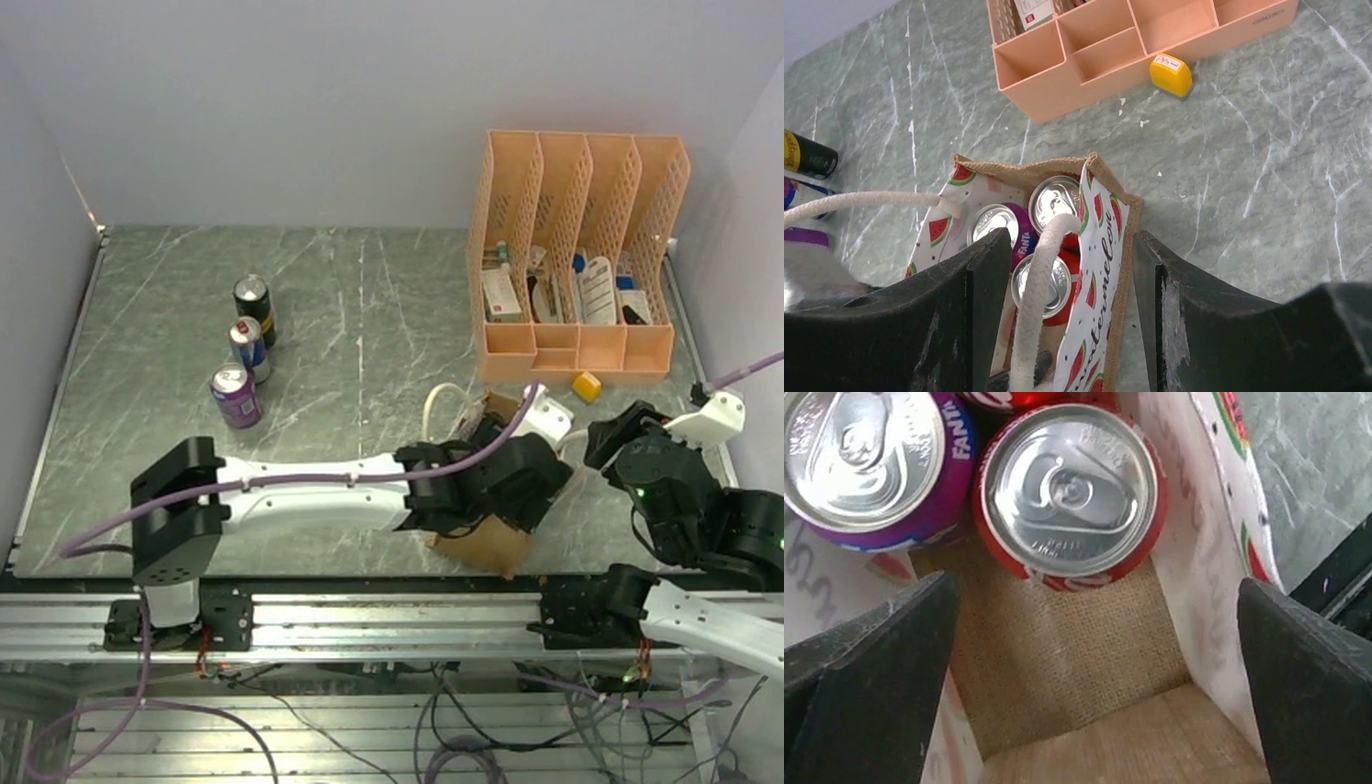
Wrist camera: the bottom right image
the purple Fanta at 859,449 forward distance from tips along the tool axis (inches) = 2
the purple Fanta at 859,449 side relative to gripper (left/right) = left
